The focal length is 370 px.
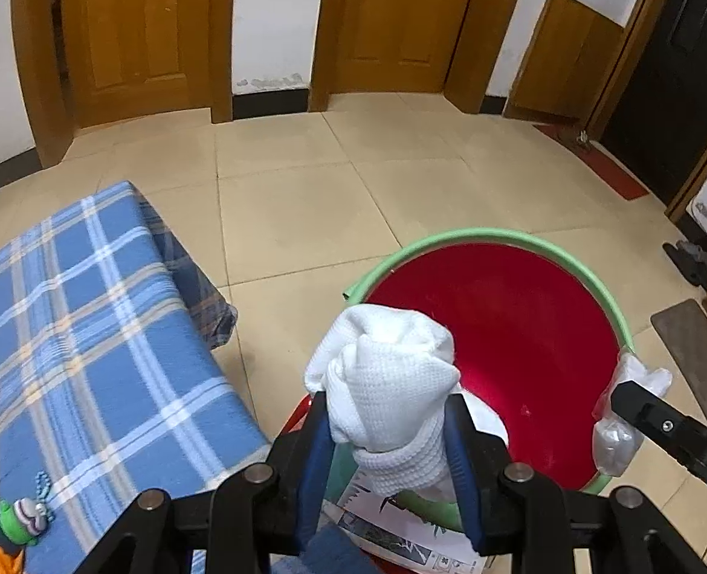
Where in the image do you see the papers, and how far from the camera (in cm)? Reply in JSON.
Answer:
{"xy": [417, 531], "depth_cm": 36.4}

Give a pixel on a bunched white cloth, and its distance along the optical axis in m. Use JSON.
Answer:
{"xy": [384, 386], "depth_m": 0.103}

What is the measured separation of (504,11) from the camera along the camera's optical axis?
1.388 m

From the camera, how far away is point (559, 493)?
59 mm

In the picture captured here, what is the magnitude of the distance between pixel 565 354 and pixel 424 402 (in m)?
0.289

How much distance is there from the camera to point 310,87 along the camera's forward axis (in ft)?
5.000

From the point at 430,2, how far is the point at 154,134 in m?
1.510

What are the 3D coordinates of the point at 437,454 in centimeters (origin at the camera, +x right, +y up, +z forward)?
(2.5, -5.1, 10.3)

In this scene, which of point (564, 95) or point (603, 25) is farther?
point (564, 95)

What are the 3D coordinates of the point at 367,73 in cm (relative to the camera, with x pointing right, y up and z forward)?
(4.8, 115.0, 176.8)

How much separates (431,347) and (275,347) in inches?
29.92

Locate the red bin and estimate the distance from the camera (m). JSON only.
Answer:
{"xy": [495, 238], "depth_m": 0.306}

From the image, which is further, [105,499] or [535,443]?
[535,443]

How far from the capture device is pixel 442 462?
104mm

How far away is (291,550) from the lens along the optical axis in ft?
0.199

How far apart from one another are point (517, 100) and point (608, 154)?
776 millimetres

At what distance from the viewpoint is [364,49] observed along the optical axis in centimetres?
164.4

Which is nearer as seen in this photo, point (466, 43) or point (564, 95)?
point (466, 43)

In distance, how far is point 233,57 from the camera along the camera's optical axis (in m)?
1.281

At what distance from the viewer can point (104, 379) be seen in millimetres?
178
